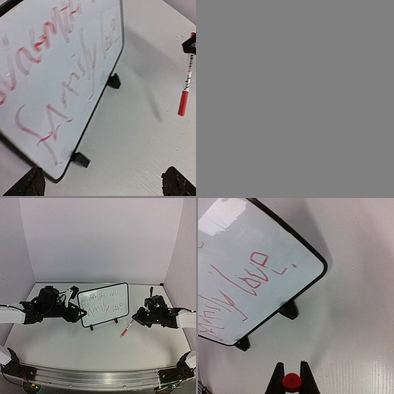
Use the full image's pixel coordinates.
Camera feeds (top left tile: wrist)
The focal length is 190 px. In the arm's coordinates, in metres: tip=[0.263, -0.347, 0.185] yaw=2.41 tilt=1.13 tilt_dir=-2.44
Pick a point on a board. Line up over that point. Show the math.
Board: pixel (99, 0)
Spot straight below the gripper: (70, 194)
Offset right in the picture ~ -0.005 m (measured parallel to the ground, though from here the point appears right of the landing spot)
Offset up in the picture ~ 0.208 m
Picture right, in the arm's axes = (cos(yaw), sin(yaw)) = (cos(2.41), sin(2.41)) = (-0.744, 0.668)
Picture up, in the arm's axes = (-sin(yaw), cos(yaw)) = (-0.668, -0.744)
Move = offset right * picture right + offset up * picture up = -0.005 * (-0.744, 0.668) + 0.208 * (-0.668, -0.744) = (-0.135, -0.158) m
Target = tip + move = (0.263, -0.347) + (-0.135, -0.158) = (0.128, -0.505) m
Length of the move = sqrt((-0.135)**2 + (-0.158)**2) = 0.208 m
Lined up to begin with (within 0.02 m)? 0.208 >= 0.02, so no
